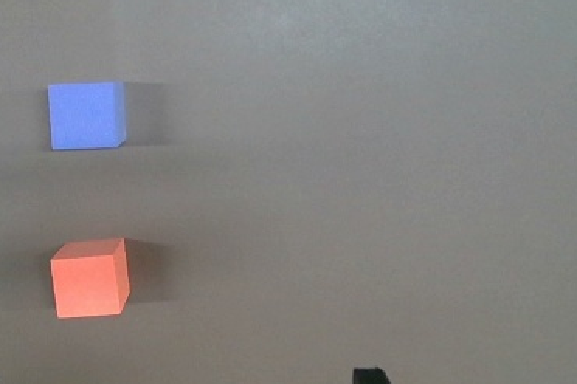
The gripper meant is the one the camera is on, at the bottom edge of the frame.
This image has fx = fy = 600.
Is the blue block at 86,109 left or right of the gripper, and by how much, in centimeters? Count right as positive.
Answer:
-10.4
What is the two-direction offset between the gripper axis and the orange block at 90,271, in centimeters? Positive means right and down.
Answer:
(-10.6, 9.4)
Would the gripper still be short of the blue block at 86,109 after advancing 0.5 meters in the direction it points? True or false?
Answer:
False.
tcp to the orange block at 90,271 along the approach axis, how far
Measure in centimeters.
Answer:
40.7
